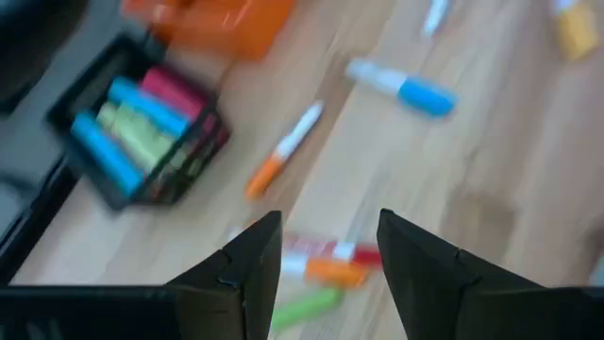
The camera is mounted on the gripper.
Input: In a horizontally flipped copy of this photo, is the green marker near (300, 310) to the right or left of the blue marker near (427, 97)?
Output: Right
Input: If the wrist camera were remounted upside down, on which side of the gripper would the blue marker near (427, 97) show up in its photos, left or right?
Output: Left
